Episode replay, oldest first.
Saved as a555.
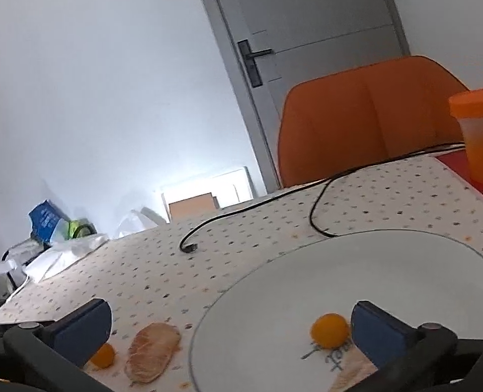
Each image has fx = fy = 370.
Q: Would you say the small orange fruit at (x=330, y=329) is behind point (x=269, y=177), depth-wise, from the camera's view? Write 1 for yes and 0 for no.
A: 0
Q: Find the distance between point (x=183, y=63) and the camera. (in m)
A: 1.73 m from the camera.
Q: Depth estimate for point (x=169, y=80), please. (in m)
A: About 1.76 m.
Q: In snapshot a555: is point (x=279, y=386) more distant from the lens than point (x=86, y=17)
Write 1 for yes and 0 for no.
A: 0
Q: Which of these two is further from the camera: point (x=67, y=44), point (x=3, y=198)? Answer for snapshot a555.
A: It would be point (x=3, y=198).
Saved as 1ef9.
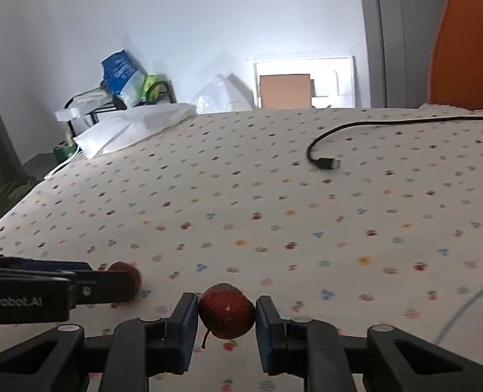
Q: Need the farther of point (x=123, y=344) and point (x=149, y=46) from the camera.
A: Farther: point (x=149, y=46)
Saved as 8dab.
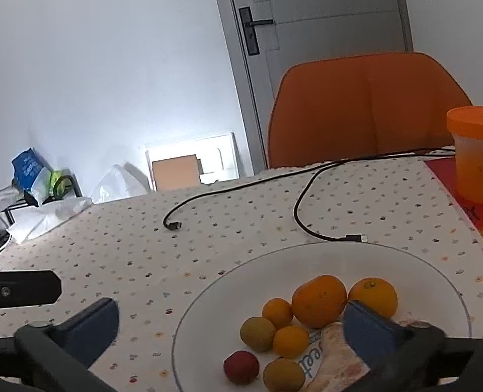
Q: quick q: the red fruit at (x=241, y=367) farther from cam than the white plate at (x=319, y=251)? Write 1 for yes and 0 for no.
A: 0
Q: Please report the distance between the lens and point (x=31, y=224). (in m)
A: It's about 0.58 m away.
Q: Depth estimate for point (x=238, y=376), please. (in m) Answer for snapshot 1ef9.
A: I'd estimate 0.17 m.
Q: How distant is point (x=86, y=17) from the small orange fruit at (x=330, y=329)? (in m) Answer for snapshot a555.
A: Around 1.97 m.
